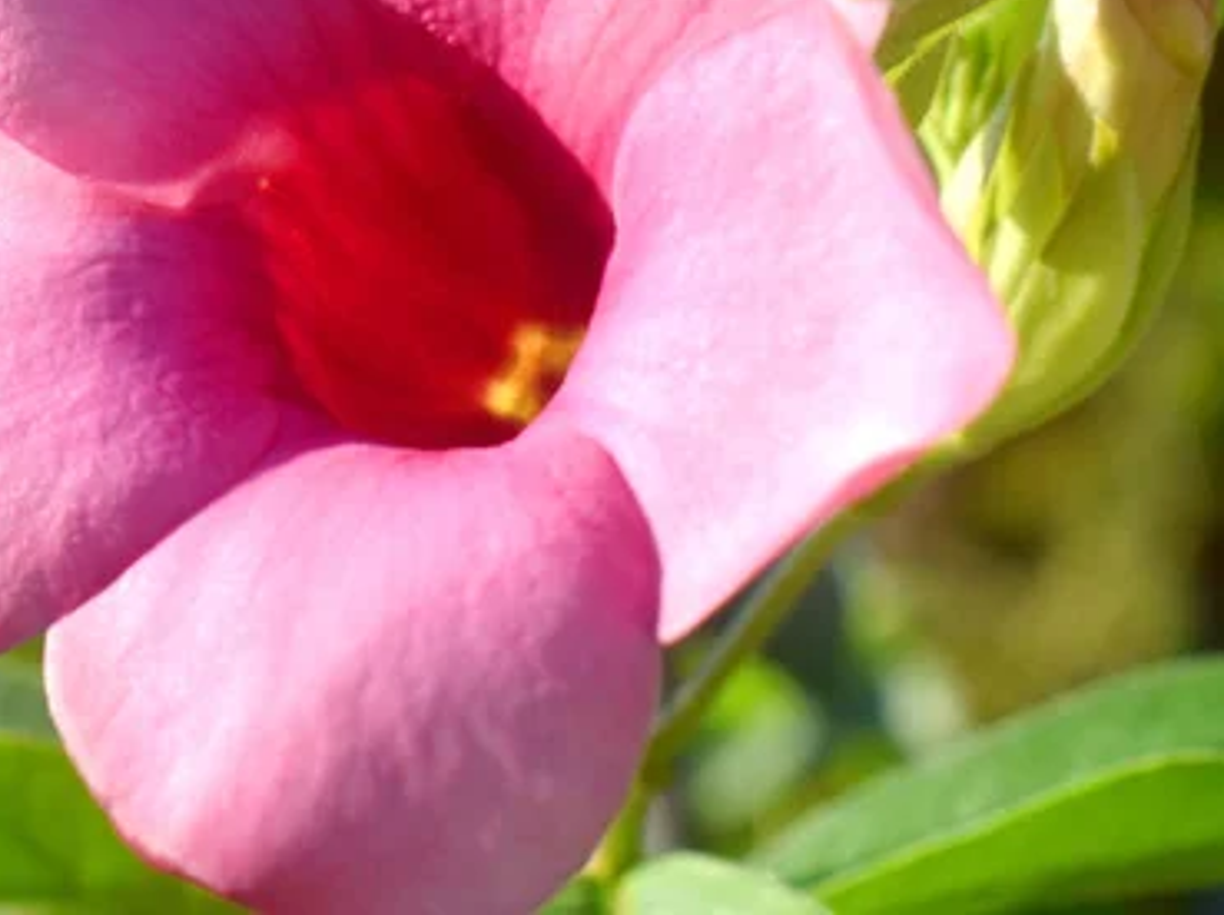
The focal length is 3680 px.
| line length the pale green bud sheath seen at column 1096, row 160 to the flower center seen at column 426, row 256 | 1.9 in |
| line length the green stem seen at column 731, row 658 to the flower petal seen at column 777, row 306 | 2.2 in |
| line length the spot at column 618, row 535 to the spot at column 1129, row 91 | 1.5 in |
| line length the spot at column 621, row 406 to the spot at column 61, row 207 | 1.6 in |
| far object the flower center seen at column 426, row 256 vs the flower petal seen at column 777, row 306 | the flower center |
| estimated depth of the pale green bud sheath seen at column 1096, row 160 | 7.4 in |
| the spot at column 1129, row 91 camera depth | 7.4 in |
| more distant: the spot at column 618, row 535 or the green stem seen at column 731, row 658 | the green stem seen at column 731, row 658 |
